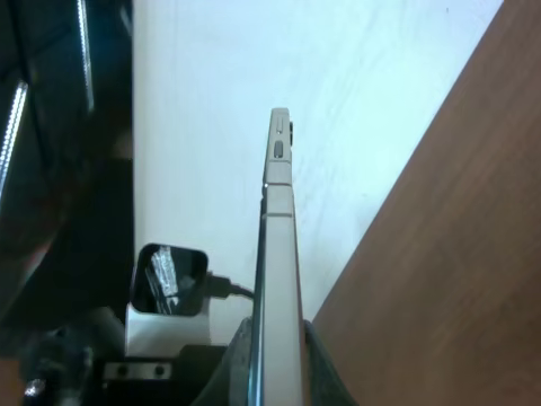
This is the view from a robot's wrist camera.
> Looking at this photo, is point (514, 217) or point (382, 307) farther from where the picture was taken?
point (382, 307)
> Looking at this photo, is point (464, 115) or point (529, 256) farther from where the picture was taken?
point (464, 115)
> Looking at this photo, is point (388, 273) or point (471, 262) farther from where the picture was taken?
point (388, 273)
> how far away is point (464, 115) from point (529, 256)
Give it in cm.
18.5cm
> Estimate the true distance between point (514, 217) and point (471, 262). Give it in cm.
6.3cm
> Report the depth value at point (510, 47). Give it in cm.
34.8cm
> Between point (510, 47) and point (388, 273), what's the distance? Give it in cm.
30.2cm
